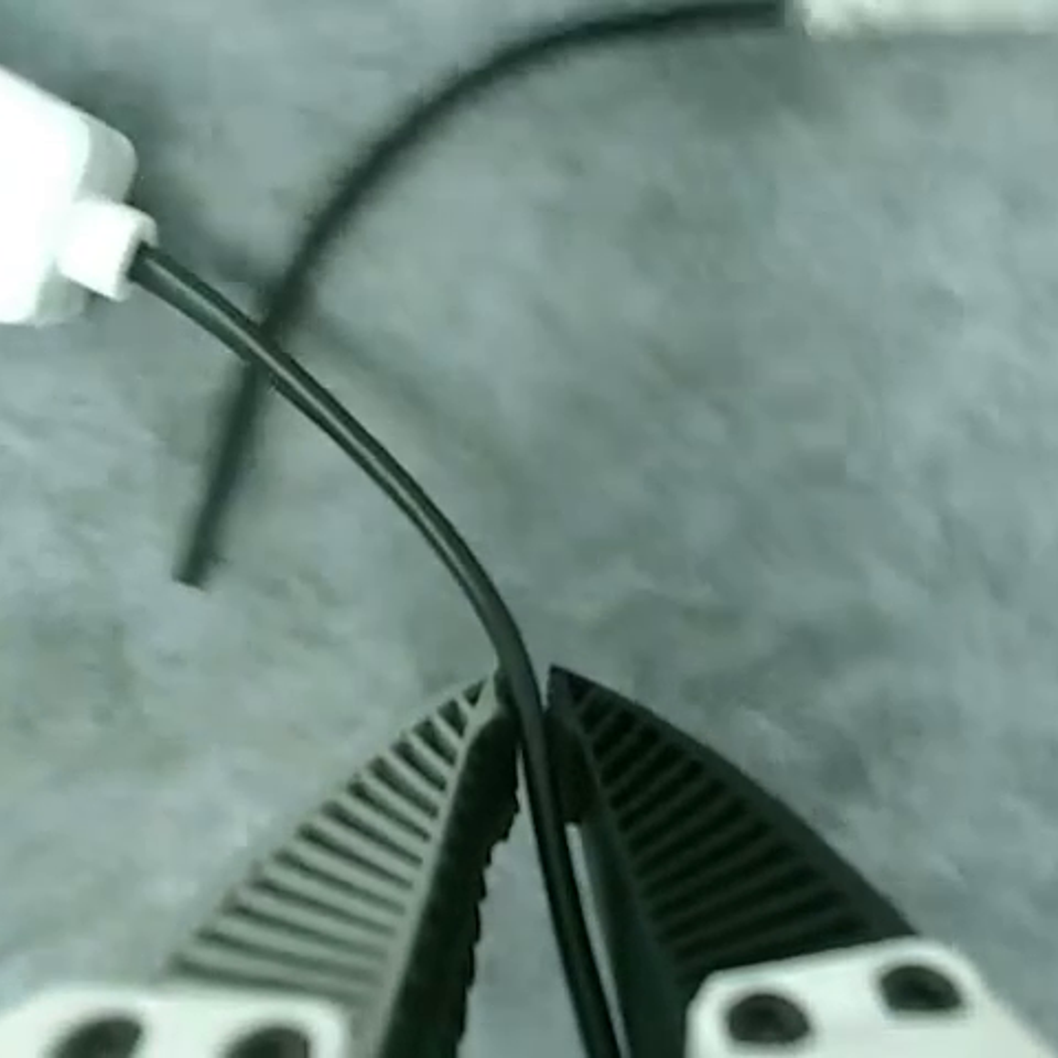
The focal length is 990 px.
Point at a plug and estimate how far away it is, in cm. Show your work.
Location: (34, 230)
Opposite edges: (42, 91), (42, 322)
Size in pixels = 322 − 91 = 231 px
Actual size ≈ 2.9 cm
Distance from the camera = focal length × actual size / size in pixels = 990 × 2.9 / 231 = 12.4 cm
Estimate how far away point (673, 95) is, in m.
0.15
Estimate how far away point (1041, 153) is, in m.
0.15
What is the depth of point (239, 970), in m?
0.07
